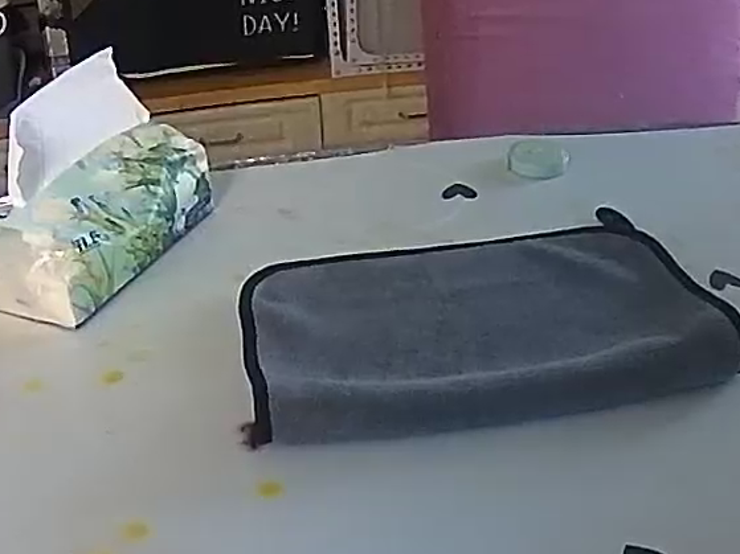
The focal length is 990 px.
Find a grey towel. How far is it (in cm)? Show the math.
Pixel: (532, 327)
Endpoints: (248, 368), (707, 291)
Size in pixels = √((707 − 248)² + (368 − 291)²) = 465 px
Actual size ≈ 29.7 cm
Depth = focal length × actual size / size in pixels = 990 × 29.7 / 465 = 63.2 cm
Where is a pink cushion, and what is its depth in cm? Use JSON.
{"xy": [576, 11], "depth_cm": 194.5}
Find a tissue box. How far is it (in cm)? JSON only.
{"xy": [53, 255], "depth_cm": 60.3}
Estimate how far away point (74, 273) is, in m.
0.609
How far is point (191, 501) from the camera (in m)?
0.517
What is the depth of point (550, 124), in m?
2.071
